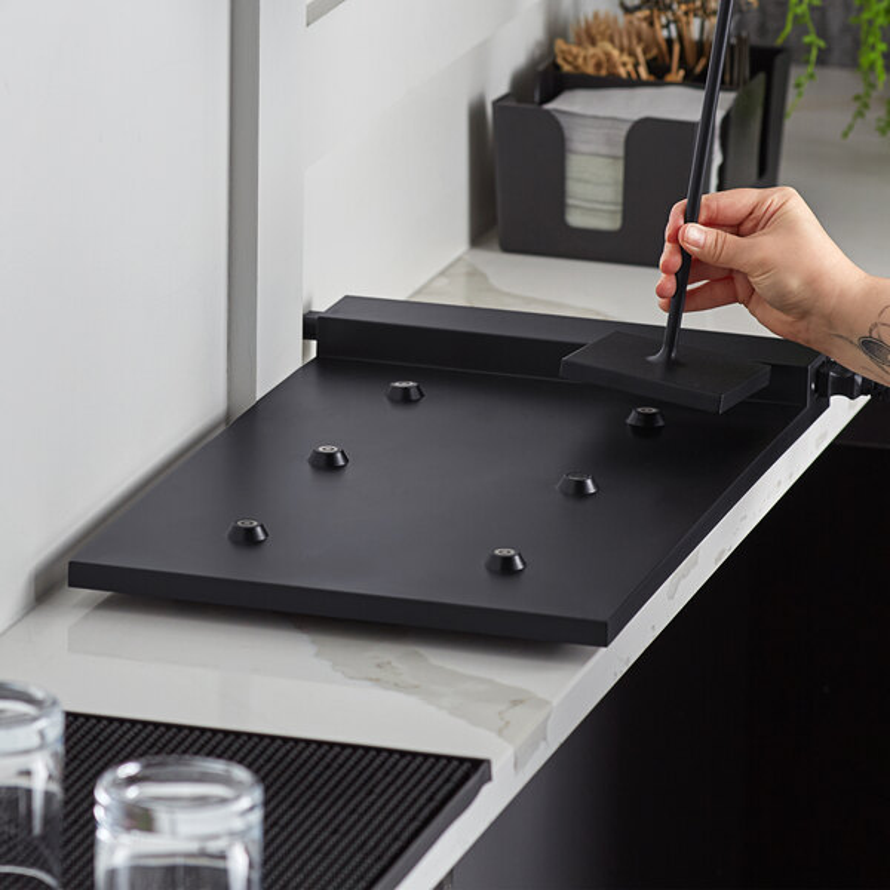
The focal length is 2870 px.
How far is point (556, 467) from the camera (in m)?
1.484
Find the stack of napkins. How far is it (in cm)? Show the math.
Location: (607, 143)
Endpoints: (565, 187), (689, 86)
Size in the image = sqrt((689 - 565)^2 + (187 - 86)^2) = 160 px
Physical size: about 11.0 cm
Depth = focal length * physical size / size in the image = 2870 * 11.0 / 160 = 197.3 cm
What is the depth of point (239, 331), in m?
1.610
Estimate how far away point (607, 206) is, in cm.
198.3
